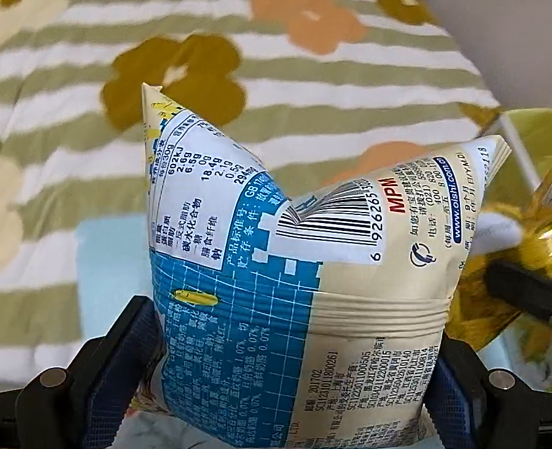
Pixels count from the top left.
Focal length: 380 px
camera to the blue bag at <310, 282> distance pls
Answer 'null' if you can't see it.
7.7 centimeters
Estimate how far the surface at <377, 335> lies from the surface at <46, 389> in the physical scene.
7.2 centimeters
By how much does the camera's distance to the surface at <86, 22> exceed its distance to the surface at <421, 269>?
54.1 centimeters
